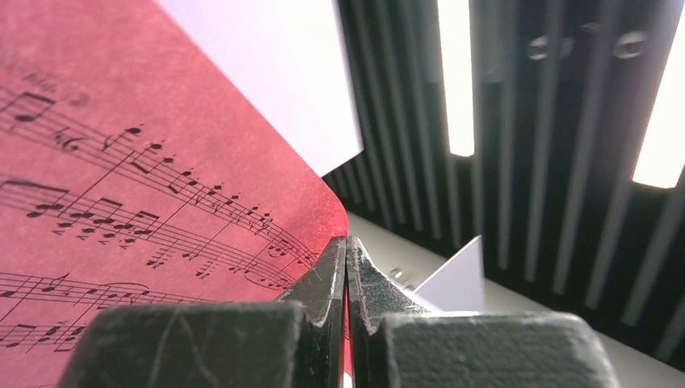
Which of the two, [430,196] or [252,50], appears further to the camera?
[430,196]

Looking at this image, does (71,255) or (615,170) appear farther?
(615,170)

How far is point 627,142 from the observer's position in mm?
1326

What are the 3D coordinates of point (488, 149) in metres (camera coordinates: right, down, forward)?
(0.730, -0.259, 1.831)

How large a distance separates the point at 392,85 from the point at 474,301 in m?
1.857

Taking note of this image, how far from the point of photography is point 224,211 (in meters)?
0.121

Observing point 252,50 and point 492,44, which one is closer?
point 252,50

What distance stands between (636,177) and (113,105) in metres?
1.666

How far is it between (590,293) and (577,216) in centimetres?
41.3

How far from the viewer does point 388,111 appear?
228.6cm

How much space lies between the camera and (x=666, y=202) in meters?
1.308

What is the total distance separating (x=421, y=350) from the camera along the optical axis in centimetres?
3.1

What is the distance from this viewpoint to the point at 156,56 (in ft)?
0.270

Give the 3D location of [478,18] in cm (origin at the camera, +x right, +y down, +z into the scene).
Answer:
(57.6, -79.6, 154.4)

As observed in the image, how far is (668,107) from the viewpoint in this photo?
1107mm

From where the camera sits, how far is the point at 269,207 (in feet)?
0.434

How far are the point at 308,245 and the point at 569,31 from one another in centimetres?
155.0

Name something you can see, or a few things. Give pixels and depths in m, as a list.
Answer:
- pink sheet-music page (121, 186): 0.095 m
